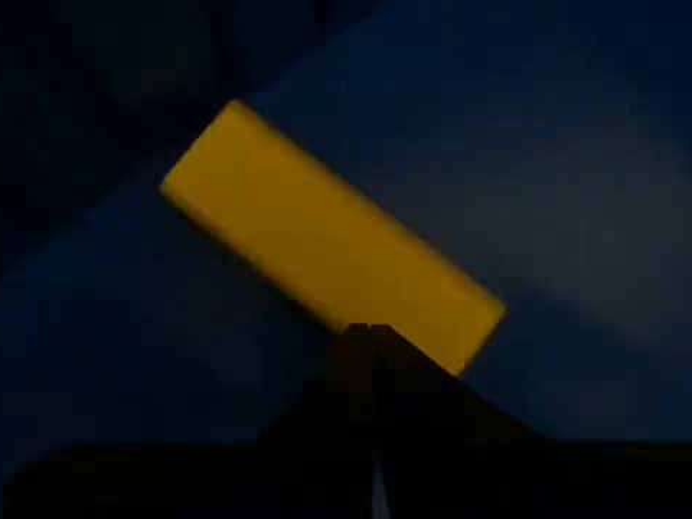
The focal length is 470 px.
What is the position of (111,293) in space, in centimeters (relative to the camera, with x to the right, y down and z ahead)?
(-6.7, 1.0, 13.1)

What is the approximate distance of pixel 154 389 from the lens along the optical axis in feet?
0.414

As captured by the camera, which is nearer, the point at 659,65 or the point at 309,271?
the point at 309,271

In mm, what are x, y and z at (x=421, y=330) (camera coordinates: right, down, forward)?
(18, 17, 111)

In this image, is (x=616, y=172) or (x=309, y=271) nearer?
(x=309, y=271)

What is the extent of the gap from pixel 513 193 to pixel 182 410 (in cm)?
11.6

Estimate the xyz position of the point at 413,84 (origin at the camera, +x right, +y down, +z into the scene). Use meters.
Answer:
(0.021, -0.054, 0.146)

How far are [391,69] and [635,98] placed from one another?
3.08 inches

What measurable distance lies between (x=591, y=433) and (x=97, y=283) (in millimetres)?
147

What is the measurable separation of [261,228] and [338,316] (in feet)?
0.091

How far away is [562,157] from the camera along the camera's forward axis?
5.78 inches

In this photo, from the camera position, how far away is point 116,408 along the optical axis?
125 millimetres

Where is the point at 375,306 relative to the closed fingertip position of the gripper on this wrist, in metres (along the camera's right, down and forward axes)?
(0.001, -0.009, 0.001)

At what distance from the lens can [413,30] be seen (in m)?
0.149

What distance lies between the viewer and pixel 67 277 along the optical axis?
131mm

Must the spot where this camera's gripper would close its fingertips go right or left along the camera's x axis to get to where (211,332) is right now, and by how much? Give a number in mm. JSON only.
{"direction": "left", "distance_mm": 44}

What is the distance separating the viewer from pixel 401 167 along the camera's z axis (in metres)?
0.143

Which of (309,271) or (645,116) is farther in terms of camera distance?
(645,116)

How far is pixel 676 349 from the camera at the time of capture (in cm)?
13.8

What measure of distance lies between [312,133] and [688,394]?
0.437 ft

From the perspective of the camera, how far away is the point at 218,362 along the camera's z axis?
0.130 meters

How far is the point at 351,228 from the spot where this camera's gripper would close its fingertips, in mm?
28

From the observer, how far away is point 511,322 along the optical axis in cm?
13.9

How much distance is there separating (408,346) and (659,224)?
102 millimetres

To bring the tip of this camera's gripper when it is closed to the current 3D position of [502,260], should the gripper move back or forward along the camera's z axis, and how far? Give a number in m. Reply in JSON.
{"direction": "forward", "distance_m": 0.032}
